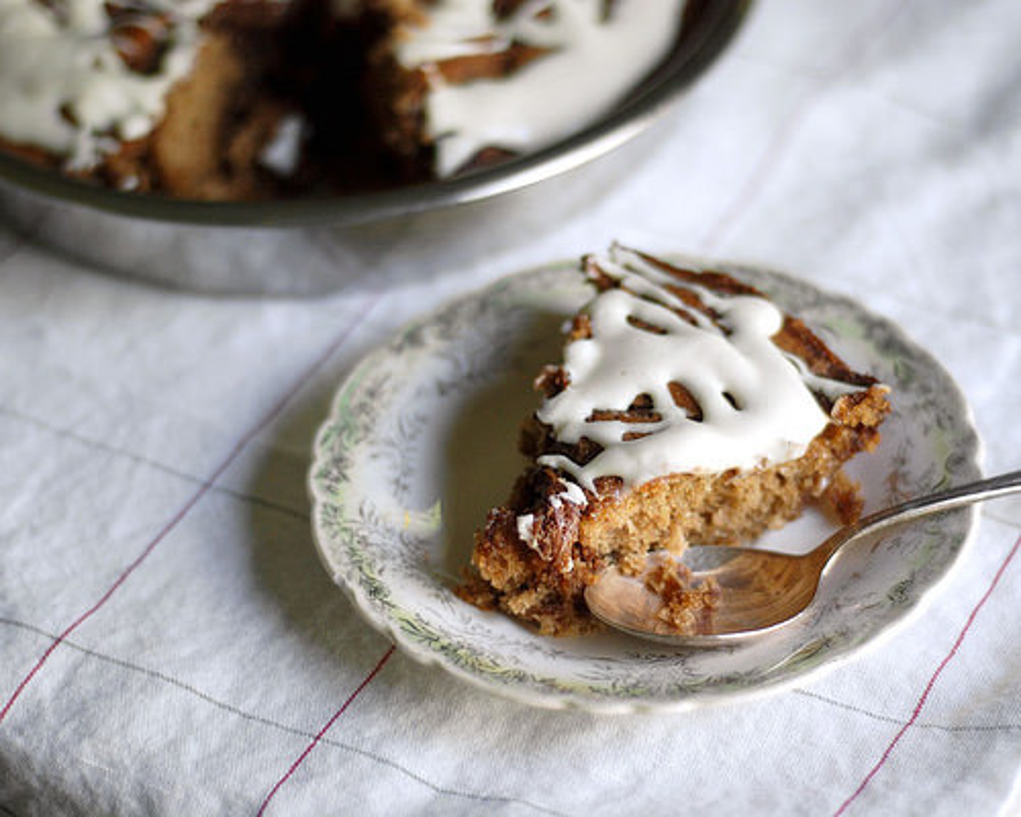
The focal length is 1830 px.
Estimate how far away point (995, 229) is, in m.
0.540
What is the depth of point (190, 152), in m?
0.582
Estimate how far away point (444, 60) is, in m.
0.551
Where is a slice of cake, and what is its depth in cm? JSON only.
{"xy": [668, 436], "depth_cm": 43.1}
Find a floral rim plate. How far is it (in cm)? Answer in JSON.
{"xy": [470, 462], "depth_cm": 46.9}
